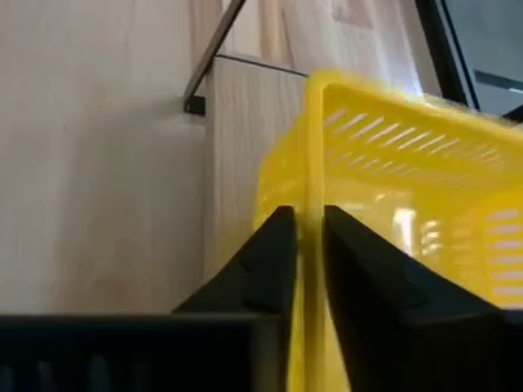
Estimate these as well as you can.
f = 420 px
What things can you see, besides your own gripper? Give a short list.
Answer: Yellow basket, wooden surface, dark metal bars
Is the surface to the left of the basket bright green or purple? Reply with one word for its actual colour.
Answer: Beige
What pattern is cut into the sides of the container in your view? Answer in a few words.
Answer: Rows of slots
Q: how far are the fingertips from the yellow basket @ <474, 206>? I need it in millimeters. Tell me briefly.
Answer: roughly 125 millimeters
